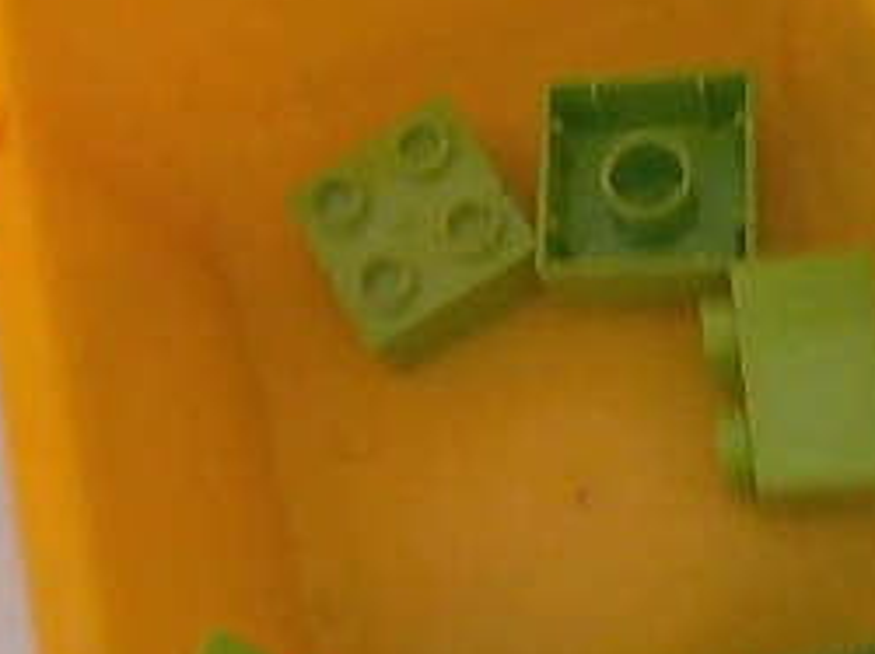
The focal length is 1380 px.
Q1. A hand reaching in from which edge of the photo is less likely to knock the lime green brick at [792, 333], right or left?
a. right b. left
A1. b

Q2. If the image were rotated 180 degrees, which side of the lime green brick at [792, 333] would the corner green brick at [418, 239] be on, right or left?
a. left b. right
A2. b

